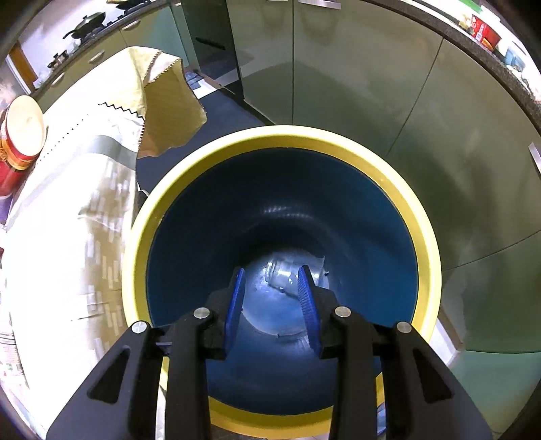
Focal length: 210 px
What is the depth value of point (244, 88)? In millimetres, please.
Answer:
Approximately 917 millimetres.
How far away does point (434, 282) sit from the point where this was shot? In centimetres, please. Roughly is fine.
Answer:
Depth: 10 centimetres.
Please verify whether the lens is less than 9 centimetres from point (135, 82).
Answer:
no
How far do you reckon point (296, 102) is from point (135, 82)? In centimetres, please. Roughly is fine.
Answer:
Approximately 65 centimetres.
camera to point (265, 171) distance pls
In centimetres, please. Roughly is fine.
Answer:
About 17 centimetres from the camera.
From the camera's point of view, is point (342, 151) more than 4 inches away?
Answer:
yes
